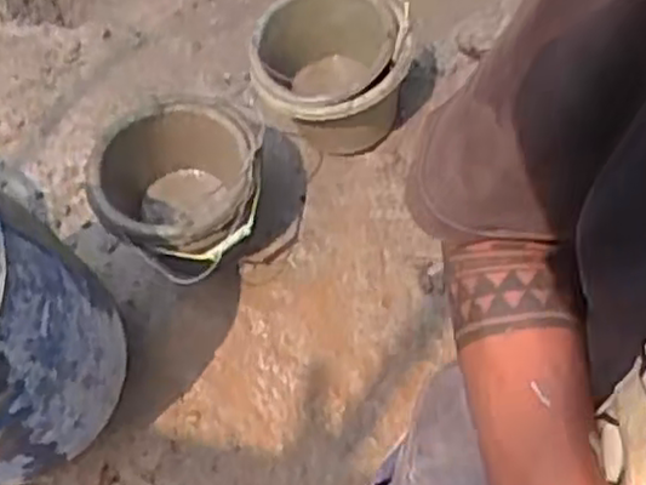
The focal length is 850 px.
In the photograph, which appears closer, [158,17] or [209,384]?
[209,384]

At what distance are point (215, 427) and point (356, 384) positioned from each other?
0.26m

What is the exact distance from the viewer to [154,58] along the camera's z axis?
174.6 centimetres

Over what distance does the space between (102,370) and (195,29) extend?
1095 mm

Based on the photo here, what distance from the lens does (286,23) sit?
4.815ft

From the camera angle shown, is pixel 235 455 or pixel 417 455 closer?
pixel 417 455

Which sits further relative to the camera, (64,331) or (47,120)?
(47,120)

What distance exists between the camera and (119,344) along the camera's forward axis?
1.26 meters

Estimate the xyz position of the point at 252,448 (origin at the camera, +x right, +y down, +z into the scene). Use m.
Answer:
(-0.118, 0.344, 1.412)

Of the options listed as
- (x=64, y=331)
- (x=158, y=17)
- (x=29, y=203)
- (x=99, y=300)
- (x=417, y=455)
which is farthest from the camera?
(x=158, y=17)

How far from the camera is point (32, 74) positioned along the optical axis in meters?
1.73

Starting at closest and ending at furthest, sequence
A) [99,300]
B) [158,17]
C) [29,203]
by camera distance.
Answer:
[99,300], [29,203], [158,17]

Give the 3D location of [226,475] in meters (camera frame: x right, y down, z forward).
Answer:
(-0.162, 0.390, 1.409)

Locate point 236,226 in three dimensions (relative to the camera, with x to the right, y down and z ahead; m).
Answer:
(-0.134, -0.025, 1.313)

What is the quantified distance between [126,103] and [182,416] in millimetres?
664

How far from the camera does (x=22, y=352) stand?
37.15 inches

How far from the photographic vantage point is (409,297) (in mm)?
1538

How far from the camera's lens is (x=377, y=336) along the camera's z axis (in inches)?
59.34

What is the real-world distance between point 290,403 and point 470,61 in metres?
0.78

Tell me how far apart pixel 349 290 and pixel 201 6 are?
0.91 metres

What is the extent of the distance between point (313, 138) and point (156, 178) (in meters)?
0.30

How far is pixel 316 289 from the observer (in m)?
1.49

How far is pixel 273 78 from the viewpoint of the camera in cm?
140.1
